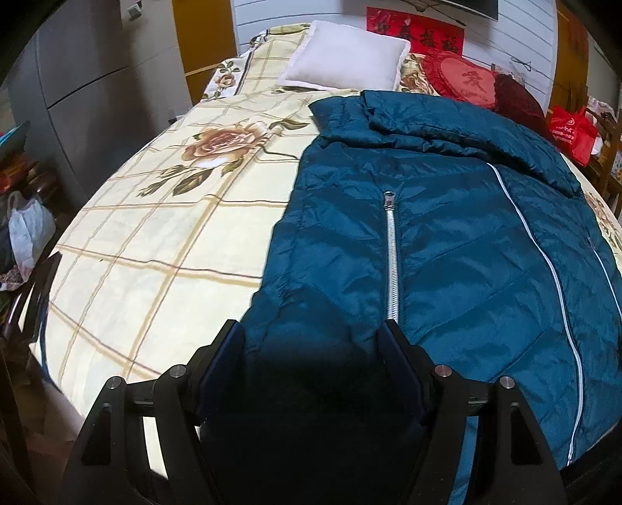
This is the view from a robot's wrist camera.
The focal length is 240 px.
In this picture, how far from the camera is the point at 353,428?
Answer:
The depth is 90 mm.
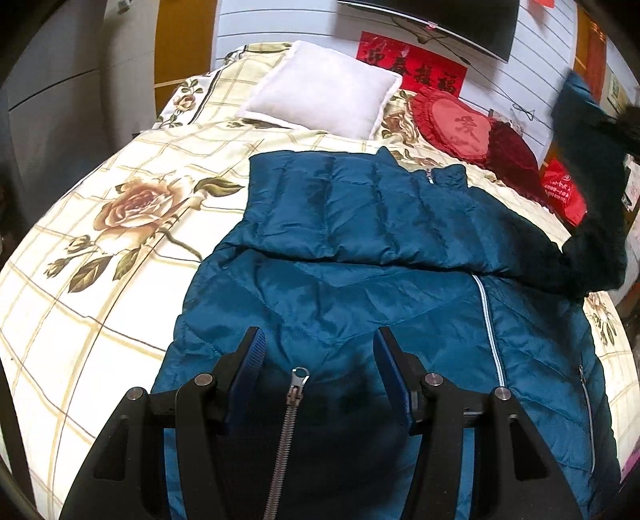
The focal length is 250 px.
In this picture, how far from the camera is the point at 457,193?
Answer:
The depth is 308 mm.
